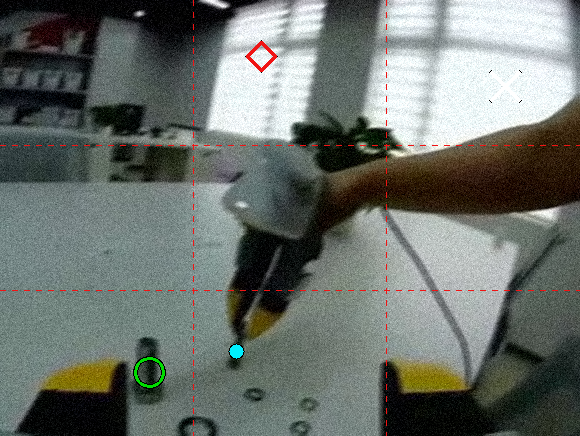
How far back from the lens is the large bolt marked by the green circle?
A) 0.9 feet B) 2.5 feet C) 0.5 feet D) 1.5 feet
A)
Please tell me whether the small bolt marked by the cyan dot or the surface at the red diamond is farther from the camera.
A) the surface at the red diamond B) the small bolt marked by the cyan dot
A)
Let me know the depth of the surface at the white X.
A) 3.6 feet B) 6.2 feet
B)
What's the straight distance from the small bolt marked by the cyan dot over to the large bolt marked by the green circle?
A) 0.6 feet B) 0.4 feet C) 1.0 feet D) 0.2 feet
B)
